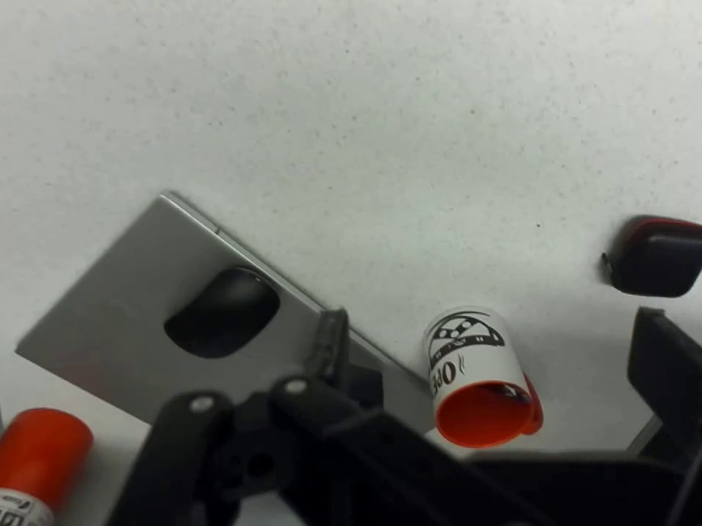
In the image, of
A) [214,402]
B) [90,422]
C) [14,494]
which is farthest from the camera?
[90,422]

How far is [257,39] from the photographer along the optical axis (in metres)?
0.37

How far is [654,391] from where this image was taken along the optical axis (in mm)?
142

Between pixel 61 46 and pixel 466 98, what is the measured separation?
283 millimetres

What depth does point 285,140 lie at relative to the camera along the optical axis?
1.354 ft

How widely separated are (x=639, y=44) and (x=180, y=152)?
0.35 m

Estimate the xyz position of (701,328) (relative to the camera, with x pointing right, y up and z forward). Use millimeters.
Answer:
(350, -65, 515)

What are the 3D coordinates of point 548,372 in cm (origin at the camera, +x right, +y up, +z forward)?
(20.6, -11.5, 54.6)

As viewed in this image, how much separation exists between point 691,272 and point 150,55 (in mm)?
459

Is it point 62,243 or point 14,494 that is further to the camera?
point 14,494

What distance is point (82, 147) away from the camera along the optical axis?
1.365 ft

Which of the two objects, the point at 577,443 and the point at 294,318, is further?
the point at 577,443

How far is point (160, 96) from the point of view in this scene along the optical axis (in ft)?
1.30

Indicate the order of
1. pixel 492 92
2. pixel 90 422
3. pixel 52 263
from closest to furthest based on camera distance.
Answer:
pixel 492 92 < pixel 52 263 < pixel 90 422

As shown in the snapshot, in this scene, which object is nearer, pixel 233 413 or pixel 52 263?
pixel 233 413

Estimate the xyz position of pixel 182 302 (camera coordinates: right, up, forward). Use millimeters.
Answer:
(-144, -34, 469)

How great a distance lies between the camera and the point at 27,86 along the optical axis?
392 mm

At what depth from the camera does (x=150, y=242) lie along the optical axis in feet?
1.44

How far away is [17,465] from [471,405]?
428 mm

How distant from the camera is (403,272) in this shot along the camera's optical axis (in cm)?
47.8

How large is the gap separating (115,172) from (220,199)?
8.0 centimetres

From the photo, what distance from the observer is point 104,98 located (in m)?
0.40

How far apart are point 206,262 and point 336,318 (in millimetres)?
319
